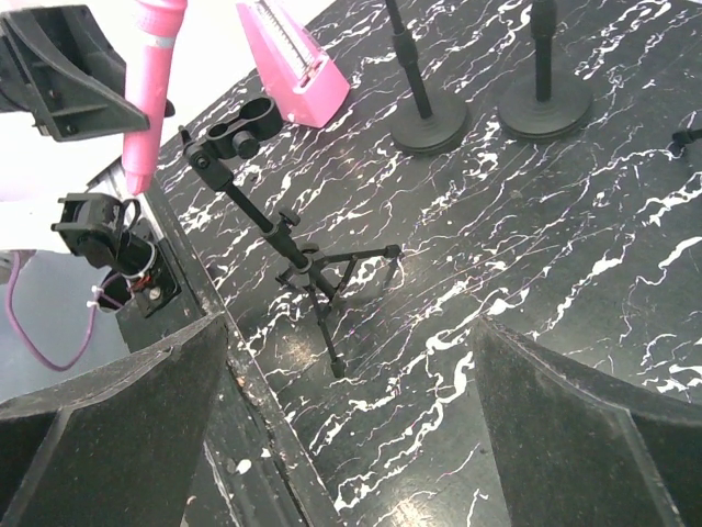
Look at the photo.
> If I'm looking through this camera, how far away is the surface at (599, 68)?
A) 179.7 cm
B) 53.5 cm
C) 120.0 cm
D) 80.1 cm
B
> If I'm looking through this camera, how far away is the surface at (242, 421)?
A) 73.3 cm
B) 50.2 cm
B
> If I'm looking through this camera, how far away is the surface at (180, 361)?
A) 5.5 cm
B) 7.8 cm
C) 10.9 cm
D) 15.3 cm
C
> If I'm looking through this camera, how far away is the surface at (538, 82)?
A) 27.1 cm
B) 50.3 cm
B
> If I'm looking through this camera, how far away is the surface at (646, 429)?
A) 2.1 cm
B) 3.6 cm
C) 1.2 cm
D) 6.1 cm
D
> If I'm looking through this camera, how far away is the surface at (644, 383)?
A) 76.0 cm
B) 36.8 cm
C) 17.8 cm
B
